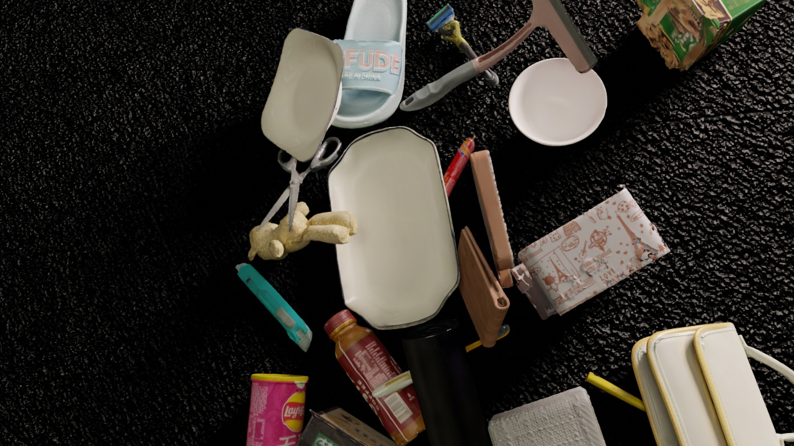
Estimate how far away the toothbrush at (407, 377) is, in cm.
68.0
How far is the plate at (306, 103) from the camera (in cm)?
78.3
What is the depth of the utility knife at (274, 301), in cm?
76.8
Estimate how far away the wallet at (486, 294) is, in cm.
67.2
